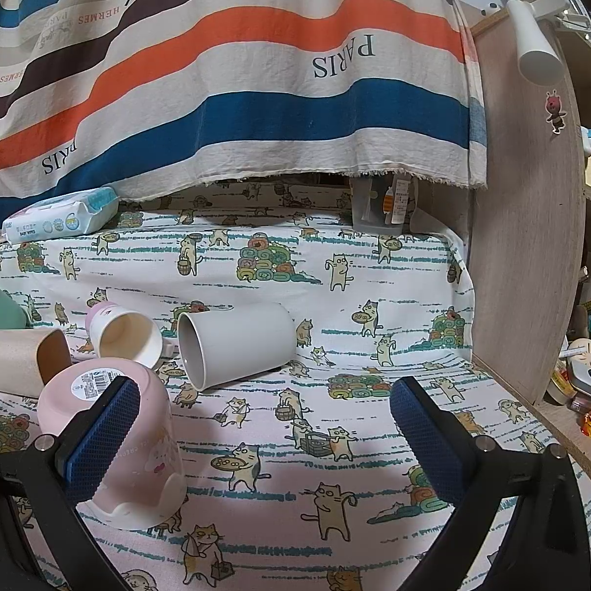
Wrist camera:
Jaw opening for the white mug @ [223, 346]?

0.071 meters.

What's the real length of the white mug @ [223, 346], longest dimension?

0.130 meters.

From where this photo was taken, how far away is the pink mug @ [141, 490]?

0.123 meters.

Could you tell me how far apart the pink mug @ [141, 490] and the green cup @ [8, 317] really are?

0.434 meters.

